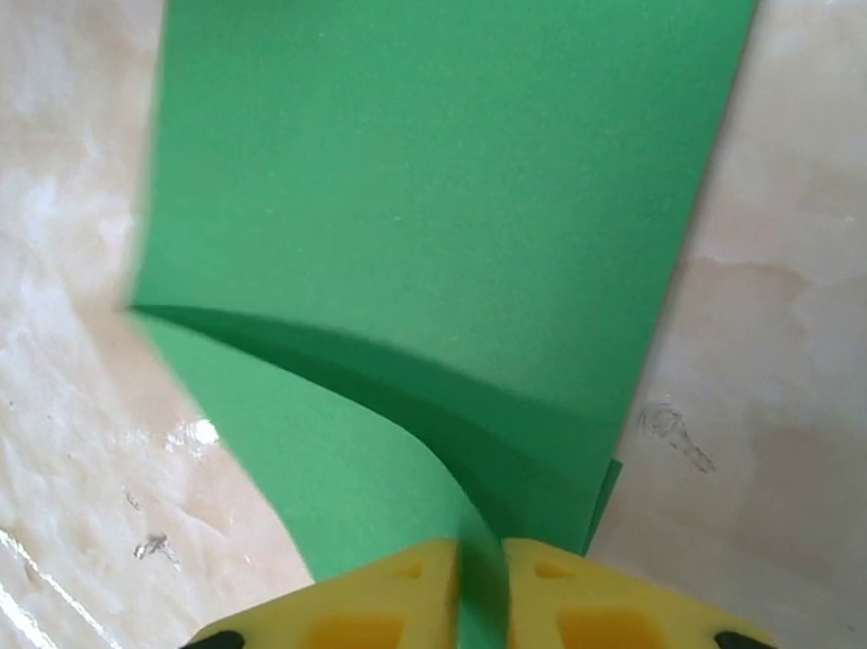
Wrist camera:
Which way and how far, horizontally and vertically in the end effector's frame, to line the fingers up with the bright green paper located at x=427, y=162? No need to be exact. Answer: Move the gripper 1 centimetre left and 5 centimetres up.
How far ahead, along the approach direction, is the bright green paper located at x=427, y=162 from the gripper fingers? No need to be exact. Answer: Still 4 centimetres.
